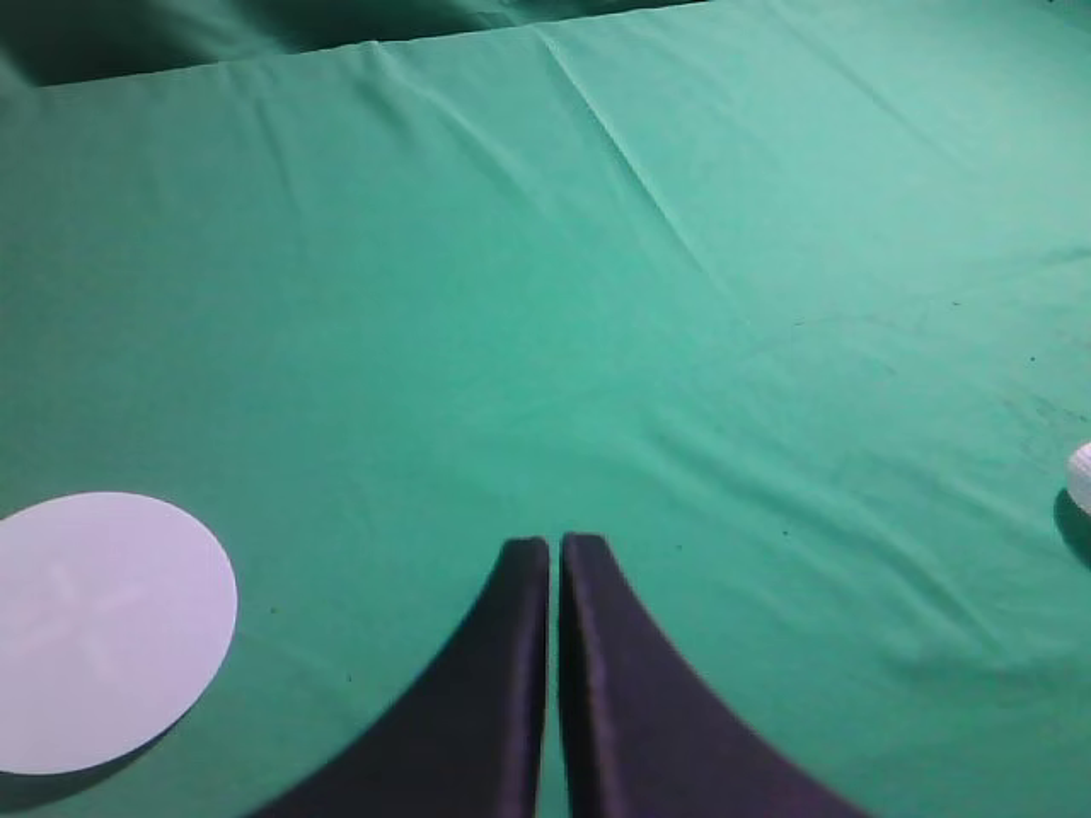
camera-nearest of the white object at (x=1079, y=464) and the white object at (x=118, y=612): the white object at (x=118, y=612)
